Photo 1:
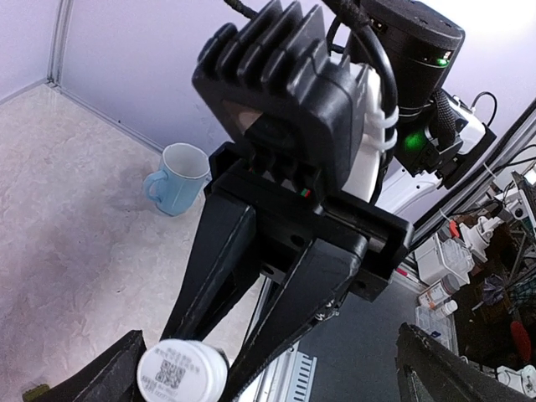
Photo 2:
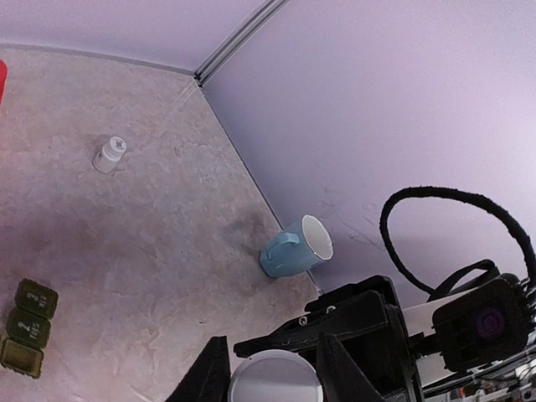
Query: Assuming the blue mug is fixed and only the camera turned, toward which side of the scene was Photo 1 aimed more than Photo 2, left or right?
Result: right
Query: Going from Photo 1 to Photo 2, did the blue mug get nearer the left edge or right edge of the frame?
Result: right edge
